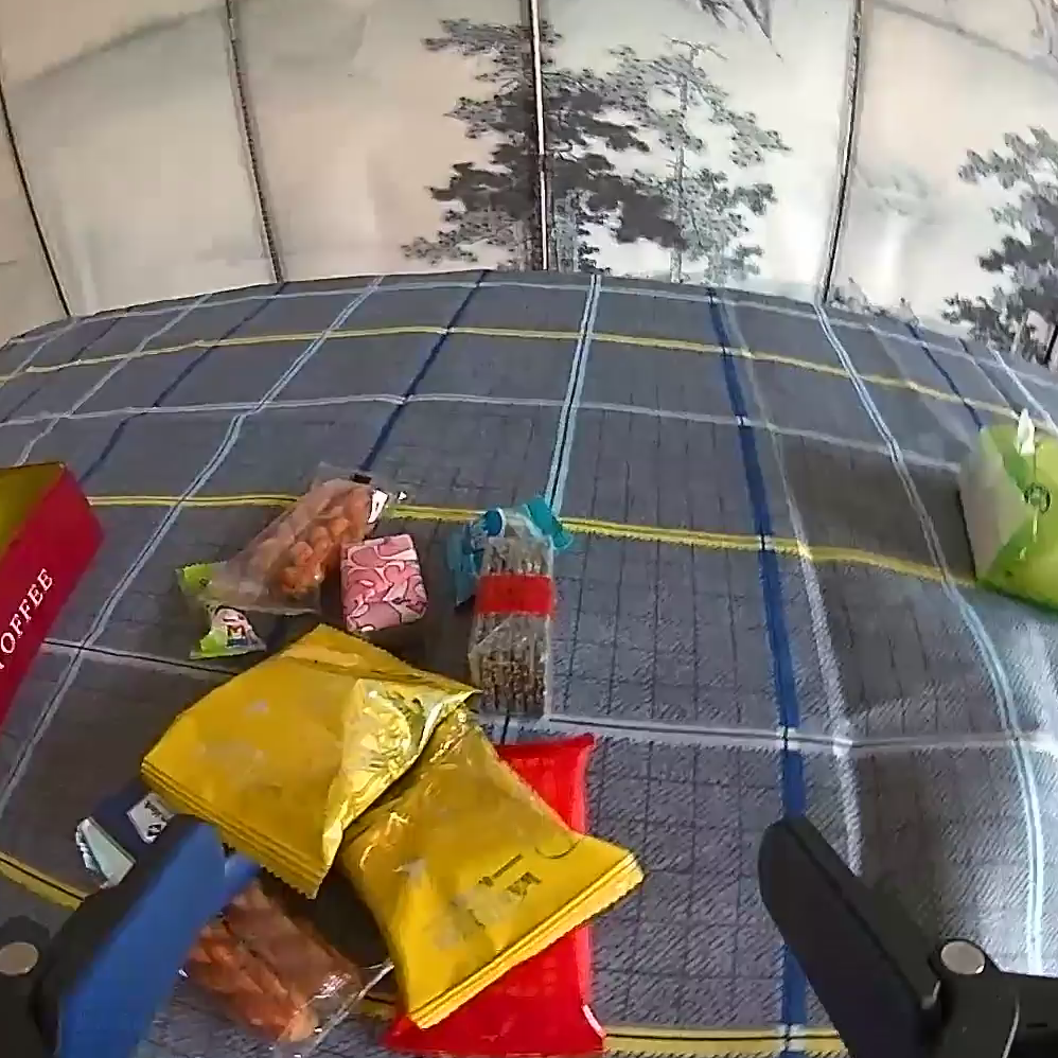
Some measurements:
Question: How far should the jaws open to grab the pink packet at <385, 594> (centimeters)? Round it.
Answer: 3 cm.

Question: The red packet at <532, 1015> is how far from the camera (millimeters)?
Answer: 159 mm.

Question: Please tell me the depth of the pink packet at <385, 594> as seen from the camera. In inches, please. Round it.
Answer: 10 in.

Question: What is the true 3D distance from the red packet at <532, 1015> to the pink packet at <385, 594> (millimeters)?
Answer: 160 mm.

